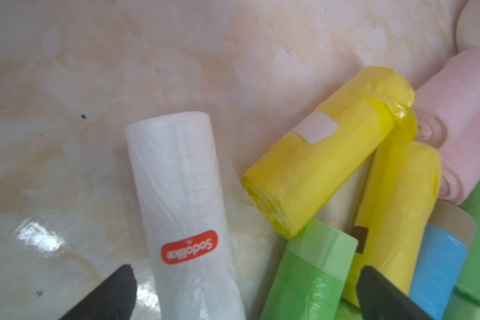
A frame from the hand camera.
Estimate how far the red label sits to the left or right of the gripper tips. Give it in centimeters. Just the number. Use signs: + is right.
-2.7
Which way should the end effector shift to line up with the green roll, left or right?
right
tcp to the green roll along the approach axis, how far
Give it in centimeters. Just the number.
2.7
